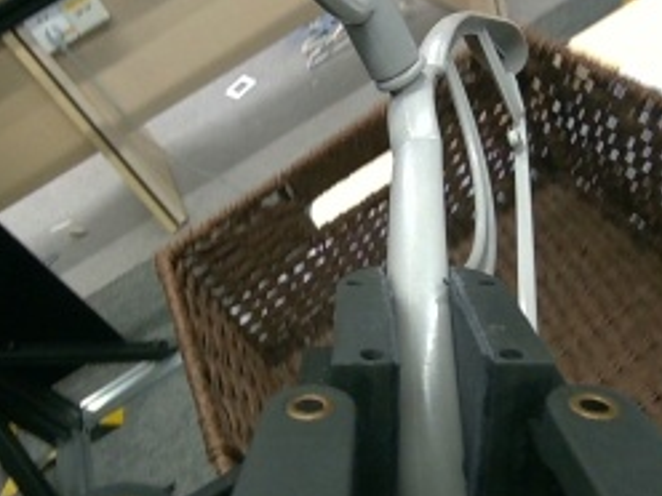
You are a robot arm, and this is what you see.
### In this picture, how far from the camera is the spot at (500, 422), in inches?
3.0 inches

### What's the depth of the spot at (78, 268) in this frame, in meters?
1.892 meters

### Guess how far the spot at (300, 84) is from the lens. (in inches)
84.4 inches

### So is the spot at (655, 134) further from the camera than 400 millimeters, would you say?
nope

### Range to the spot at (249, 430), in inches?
11.3 inches

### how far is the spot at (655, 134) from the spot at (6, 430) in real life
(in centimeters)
120.2 centimeters

